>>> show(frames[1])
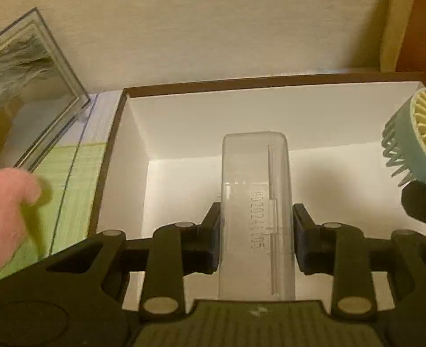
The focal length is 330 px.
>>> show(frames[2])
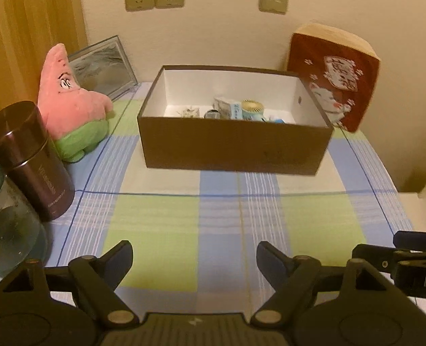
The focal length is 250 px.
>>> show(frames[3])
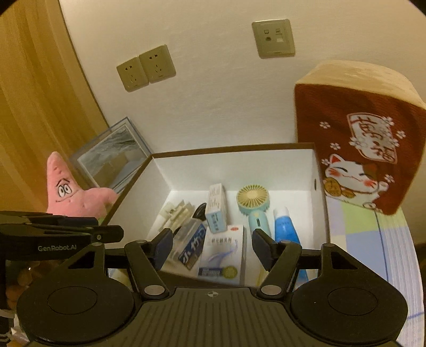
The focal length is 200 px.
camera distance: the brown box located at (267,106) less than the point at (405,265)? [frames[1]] No
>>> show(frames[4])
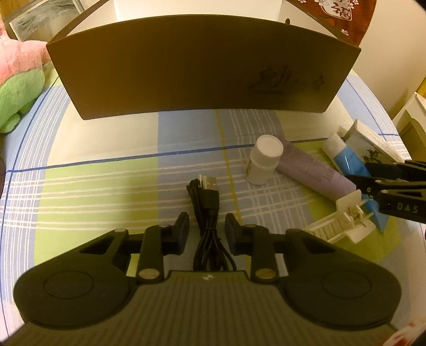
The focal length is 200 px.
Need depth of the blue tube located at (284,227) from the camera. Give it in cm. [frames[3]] Around 31.4 cm
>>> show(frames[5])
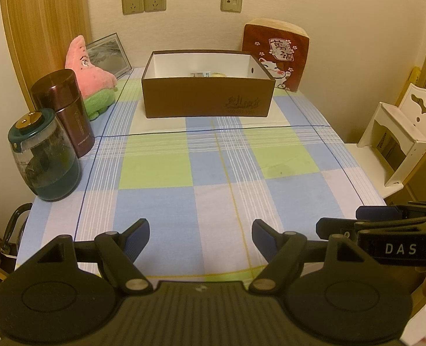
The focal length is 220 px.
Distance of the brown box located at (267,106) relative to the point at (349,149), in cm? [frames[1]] Around 13.4 cm
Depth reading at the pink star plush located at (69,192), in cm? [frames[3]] Around 38.2 cm
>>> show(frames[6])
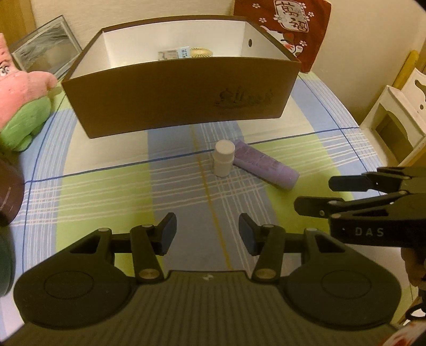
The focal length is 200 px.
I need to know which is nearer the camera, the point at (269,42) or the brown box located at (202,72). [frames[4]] The point at (269,42)
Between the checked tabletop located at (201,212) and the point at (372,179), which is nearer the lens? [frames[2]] The checked tabletop located at (201,212)
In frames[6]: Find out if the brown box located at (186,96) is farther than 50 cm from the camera No
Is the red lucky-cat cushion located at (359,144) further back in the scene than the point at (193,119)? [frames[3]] No
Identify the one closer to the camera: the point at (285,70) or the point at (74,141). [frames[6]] The point at (285,70)
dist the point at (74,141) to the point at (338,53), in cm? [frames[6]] Around 105.1 cm
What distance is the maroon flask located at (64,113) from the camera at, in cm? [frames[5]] Around 35.8 cm
